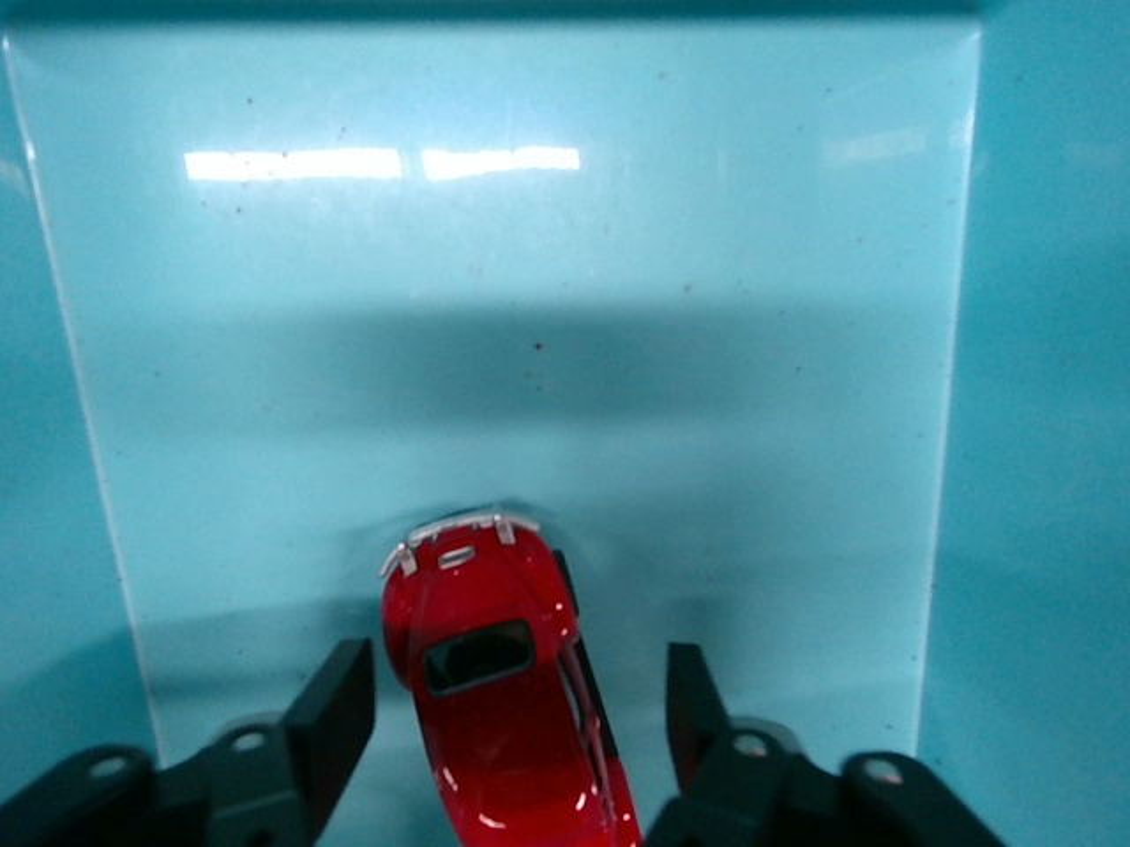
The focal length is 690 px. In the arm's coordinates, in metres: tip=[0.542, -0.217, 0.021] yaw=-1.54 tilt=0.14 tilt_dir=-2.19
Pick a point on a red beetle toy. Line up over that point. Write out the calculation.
Red beetle toy: pixel (495, 704)
Spot straight below the gripper: (524, 674)
Gap right in the picture ≈ -0.008 m
Gap up in the picture ≈ 0.003 m
Picture right, in the arm's axes = (cos(yaw), sin(yaw)) = (cos(-1.54), sin(-1.54)) = (0.031, -1.000)
Picture up, in the arm's axes = (-sin(yaw), cos(yaw)) = (1.000, 0.031)
Move = gap right × picture right + gap up × picture up = -0.008 × (0.031, -1.000) + 0.003 × (1.000, 0.031) = (0.003, 0.008) m
Goal = tip + move = (0.542, -0.217) + (0.003, 0.008) = (0.545, -0.209) m
Length of the move = √(0.003² + 0.008²) = 0.009 m
Lined up before moving (within 0.02 m)? 0.009 < 0.02, so yes
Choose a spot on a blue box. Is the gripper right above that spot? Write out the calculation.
Blue box: pixel (532, 265)
Spot straight below the gripper: (524, 674)
Gap right in the picture ≈ 0.005 m
Gap up in the picture ≈ 0.096 m
Picture right, in the arm's axes = (cos(yaw), sin(yaw)) = (cos(-1.54), sin(-1.54)) = (0.031, -1.000)
Picture up, in the arm's axes = (-sin(yaw), cos(yaw)) = (1.000, 0.031)
Move = gap right × picture right + gap up × picture up = 0.005 × (0.031, -1.000) + 0.096 × (1.000, 0.031) = (0.096, -0.002) m
Goal = tip + move = (0.542, -0.217) + (0.096, -0.002) = (0.638, -0.219) m
Length of the move = √(0.096² + (-0.002)²) = 0.096 m
Lined up (within 0.02 m)? 0.096 ≥ 0.02, so no
